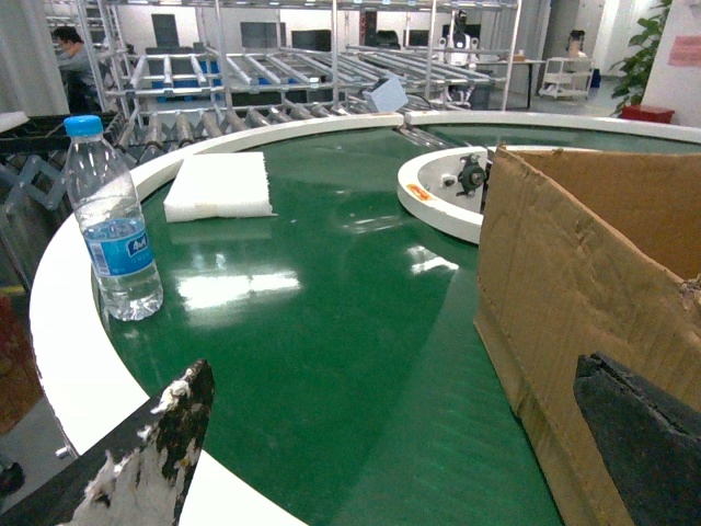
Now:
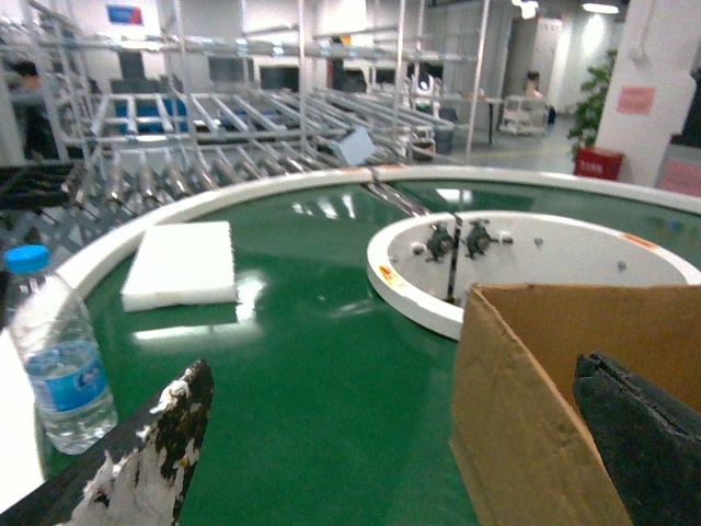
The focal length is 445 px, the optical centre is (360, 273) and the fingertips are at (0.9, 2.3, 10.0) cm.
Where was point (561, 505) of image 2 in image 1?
[575, 301]
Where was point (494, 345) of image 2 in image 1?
[518, 190]
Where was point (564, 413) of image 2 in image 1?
[581, 212]
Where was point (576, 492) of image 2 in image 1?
[590, 279]
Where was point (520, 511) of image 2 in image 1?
[538, 333]
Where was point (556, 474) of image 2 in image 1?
[571, 274]
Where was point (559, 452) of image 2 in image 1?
[575, 252]
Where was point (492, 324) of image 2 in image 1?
[516, 171]
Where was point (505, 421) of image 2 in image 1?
[527, 258]
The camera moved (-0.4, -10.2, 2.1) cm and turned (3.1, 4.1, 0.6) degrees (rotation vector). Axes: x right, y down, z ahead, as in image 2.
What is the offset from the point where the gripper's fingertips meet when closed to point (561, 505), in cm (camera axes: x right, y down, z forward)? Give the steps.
Same point in image 1: (575, 301)
Lens distortion: small
With the camera's turn undone = (575, 301) rotated by (-3.1, -4.1, -0.6) degrees = (538, 322)
Parallax in y = 322 - 505 = -183 px
Pixels from centre = 322 - 273 = 49 px
Depth = (focal length * move down - pixels from centre * move ahead) / parallax = (445 * (-10.2) - 49 * 2.1) / (-183) = (-4539 - 102.9) / (-183) = -4641.9 / (-183) = 25.4 cm
Right of the camera ~ 11.6 cm
Down from the camera ~ 13.4 cm
From the fingertips = (right, down, depth) - fingertips = (11.6, 13.4, 25.4) - (0.9, 2.3, 10.0) = (10.7, 11.1, 15.4) cm
If I closed now, would that point be between the fingertips? no
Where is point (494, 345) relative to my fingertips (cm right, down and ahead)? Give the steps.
Same point in image 1: (518, 190)
Lens distortion: small
With the camera's turn undone = (518, 190) rotated by (-3.1, -4.1, -0.6) degrees = (481, 215)
Parallax in y = 215 - 345 = -130 px
Pixels from centre = 215 - 273 = -58 px
Depth = (focal length * move down - pixels from centre * move ahead) / parallax = (445 * (-10.2) - (-58) * 2.1) / (-130) = (-4539 - (-121.8)) / (-130) = -4417.2 / (-130) = 34.0 cm
Right of the camera = (x - centre x) * depth / focal length = (494 - 360) * 34.0 / 445 = 10.2 cm
Down from the camera = (y - centre y) * depth / focal length = (345 - 273) * 34.0 / 445 = 5.5 cm
From the fingertips = (right, down, depth) - fingertips = (10.2, 5.5, 34.0) - (0.9, 2.3, 10.0) = (9.3, 3.2, 24.0) cm
If I closed now, would that point be between the fingertips? no
